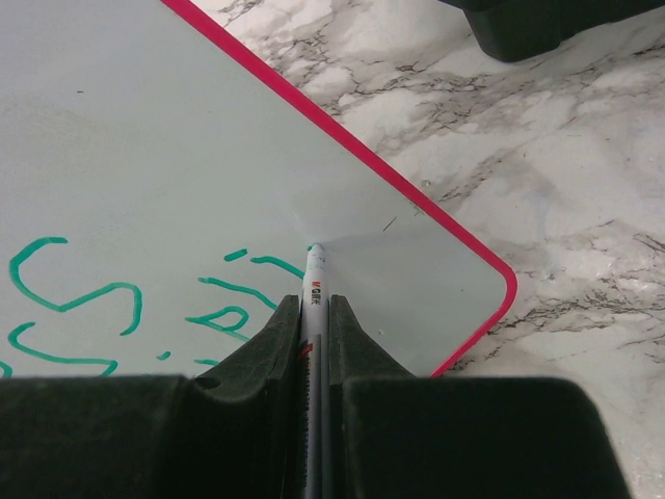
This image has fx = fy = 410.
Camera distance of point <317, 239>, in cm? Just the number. 18.2
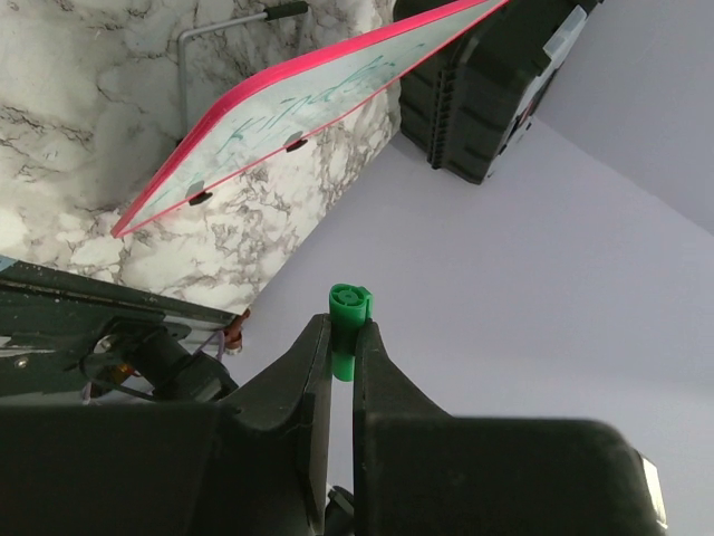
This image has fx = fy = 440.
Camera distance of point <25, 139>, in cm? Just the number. 29.2
